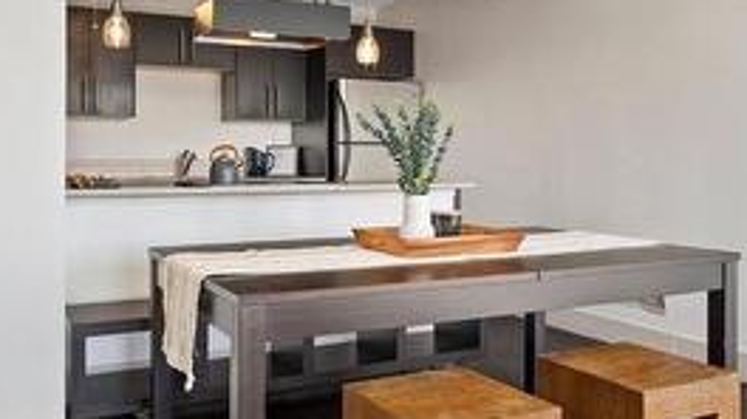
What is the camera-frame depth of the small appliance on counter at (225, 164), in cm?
403.5
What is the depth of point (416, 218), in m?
2.320
